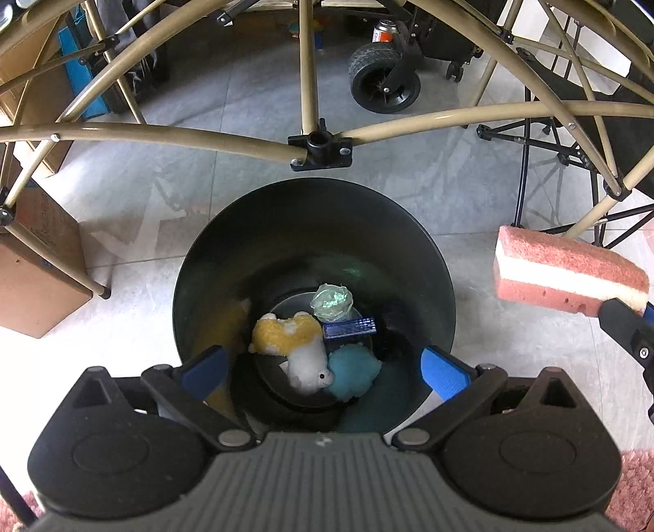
[request] Estimate the true distance between the spot at (174,59) and the spot at (552,160). Use cm. Leave out the unit.
[reply] 129.9
[request] I want to know how far the blue packet at (350,327) is from the spot at (569,250). Use cm. Leave out the unit.
[reply] 33.8
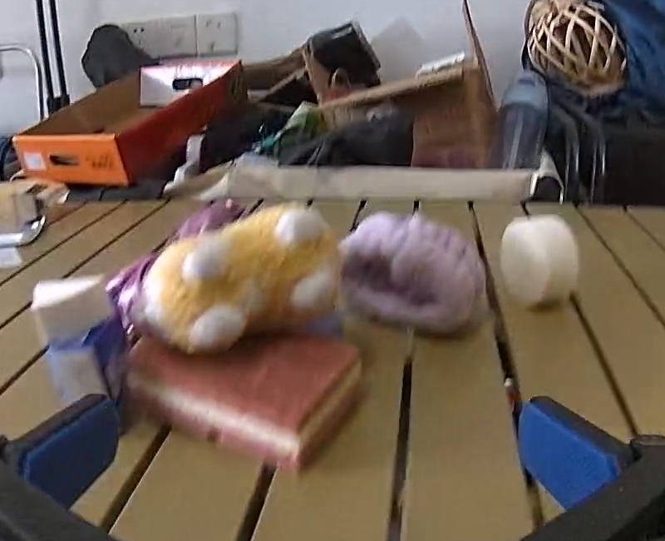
[request] Estimate the true distance between the lilac cloth at (416,280) and the yellow plush toy at (241,275). Use cm. Leave out the unit.
[reply] 13.3
[request] I want to know how far the spot at (425,184) is from the pink sponge at (249,392). Use cm. Leave out the unit.
[reply] 48.7
